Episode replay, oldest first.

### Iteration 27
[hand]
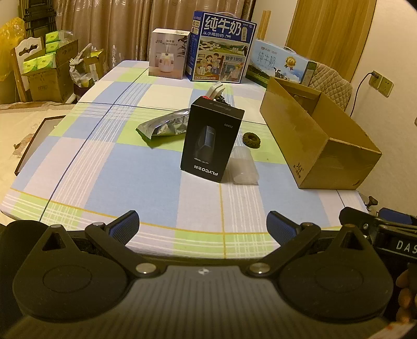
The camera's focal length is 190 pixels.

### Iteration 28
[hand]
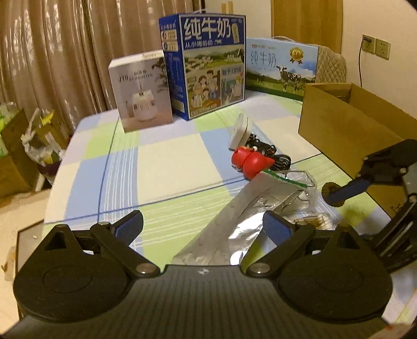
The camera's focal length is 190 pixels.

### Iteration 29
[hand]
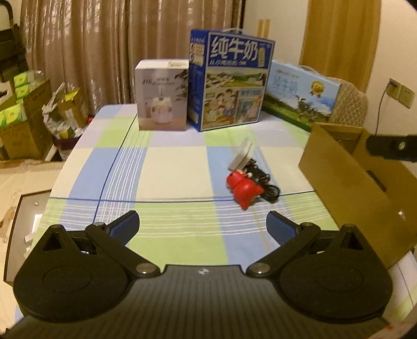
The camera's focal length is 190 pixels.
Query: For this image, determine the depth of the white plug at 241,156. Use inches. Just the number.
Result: 15.5
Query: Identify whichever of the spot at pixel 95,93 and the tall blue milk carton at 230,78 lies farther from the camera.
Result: spot at pixel 95,93
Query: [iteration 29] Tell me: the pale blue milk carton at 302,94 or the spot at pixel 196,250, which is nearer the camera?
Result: spot at pixel 196,250
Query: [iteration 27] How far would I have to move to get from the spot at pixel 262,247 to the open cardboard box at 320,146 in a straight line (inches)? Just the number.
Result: 8.2
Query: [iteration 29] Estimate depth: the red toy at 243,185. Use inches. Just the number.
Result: 13.6
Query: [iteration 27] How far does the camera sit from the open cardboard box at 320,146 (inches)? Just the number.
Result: 12.3
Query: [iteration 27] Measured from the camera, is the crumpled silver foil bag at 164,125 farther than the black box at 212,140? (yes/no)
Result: Yes
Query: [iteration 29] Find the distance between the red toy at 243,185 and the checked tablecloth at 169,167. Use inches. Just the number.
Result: 6.7
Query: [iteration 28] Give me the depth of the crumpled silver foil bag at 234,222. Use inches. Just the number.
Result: 8.2
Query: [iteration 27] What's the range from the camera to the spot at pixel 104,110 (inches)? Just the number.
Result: 18.7
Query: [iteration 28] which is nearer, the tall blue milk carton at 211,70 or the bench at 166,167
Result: bench
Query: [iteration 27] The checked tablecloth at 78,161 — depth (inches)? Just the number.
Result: 12.9
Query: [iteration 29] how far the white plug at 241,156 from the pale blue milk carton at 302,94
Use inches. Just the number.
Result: 15.5
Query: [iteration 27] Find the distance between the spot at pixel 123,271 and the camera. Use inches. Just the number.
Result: 2.2
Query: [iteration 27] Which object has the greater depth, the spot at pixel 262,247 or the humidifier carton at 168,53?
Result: humidifier carton at 168,53
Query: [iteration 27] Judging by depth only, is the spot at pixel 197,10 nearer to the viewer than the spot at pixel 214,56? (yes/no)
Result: No
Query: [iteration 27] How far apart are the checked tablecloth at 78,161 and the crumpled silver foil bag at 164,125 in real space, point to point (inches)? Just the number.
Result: 7.7
